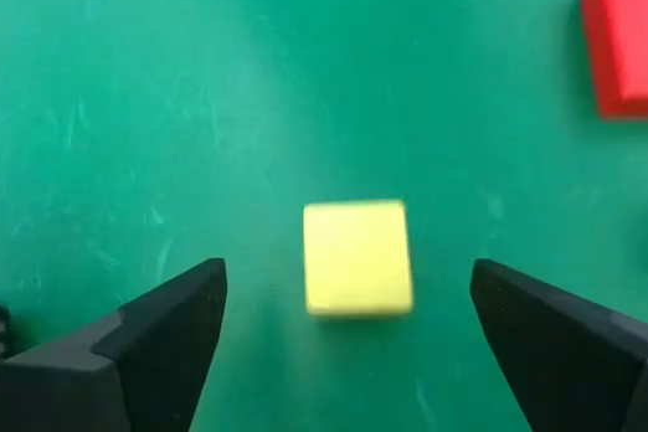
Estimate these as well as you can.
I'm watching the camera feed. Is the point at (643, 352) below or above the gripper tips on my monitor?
The point at (643, 352) appears below the gripper tips in the picture.
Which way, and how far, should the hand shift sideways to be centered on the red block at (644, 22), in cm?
Estimate: 11.6 centimeters right.
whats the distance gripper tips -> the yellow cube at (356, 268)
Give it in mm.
Approximately 18 millimeters.
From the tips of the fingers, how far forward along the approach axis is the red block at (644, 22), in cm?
About 7.1 centimeters, forward only.
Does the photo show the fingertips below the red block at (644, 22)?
Yes.
